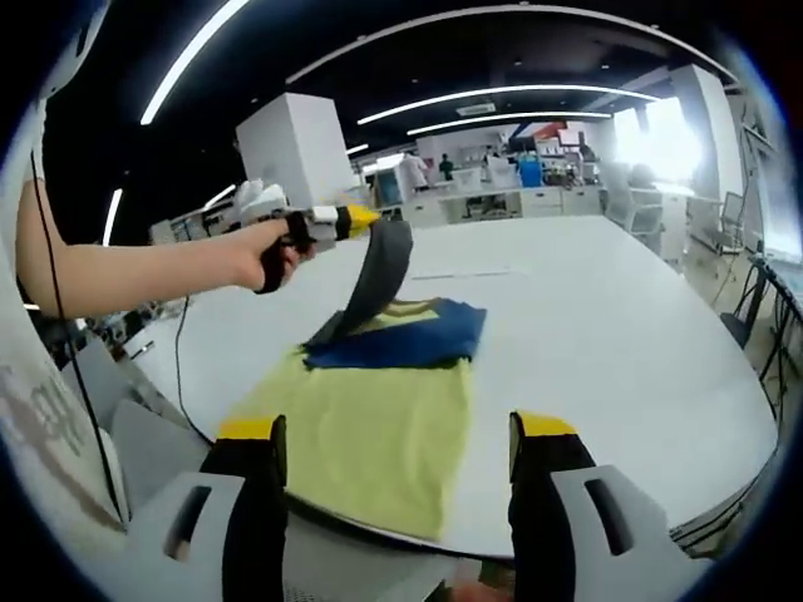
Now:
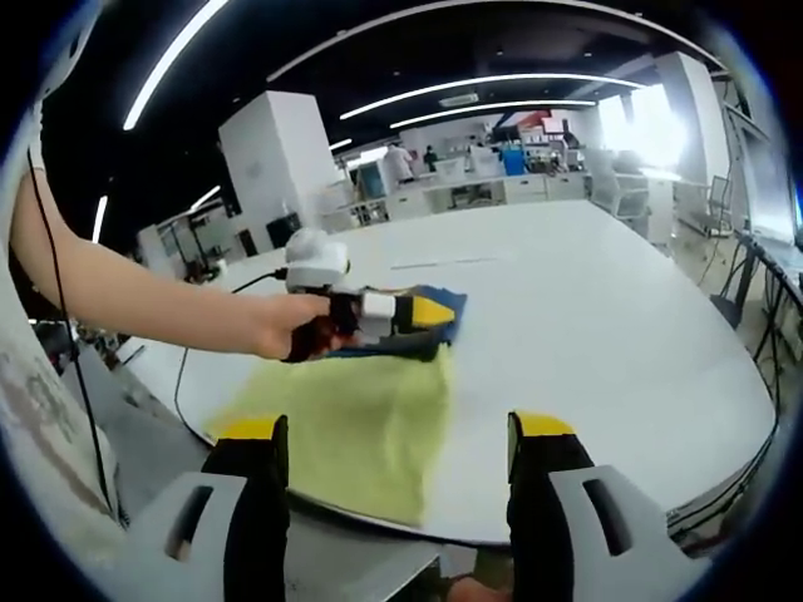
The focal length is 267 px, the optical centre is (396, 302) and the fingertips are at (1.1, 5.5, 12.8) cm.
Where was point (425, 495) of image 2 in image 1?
[445, 510]
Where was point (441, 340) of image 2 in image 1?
[461, 355]
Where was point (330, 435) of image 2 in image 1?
[345, 445]
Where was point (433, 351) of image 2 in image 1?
[452, 365]
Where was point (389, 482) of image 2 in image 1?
[408, 495]
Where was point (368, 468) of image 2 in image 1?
[385, 480]
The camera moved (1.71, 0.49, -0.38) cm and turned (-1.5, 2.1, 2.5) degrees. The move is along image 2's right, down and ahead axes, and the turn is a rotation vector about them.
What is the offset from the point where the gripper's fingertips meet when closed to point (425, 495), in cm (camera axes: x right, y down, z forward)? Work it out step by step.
In image 1: (445, 510)
Lens distortion: too large to triangulate
Estimated depth ≈ 19.3 cm
Right of the camera ≈ 2.7 cm
Down from the camera ≈ 17.6 cm
Offset = (right, down, depth) - fingertips = (2.7, 17.6, 19.3) - (1.1, 5.5, 12.8) = (1.6, 12.1, 6.5) cm
Between the fingers? no
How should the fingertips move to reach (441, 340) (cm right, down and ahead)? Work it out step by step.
In image 1: (461, 355)
Lens distortion: too large to triangulate
Estimated depth ≈ 37.2 cm
Right of the camera ≈ 6.4 cm
Down from the camera ≈ 5.5 cm
Offset = (right, down, depth) - fingertips = (6.4, 5.5, 37.2) - (1.1, 5.5, 12.8) = (5.3, 0.0, 24.4) cm
Between the fingers? no
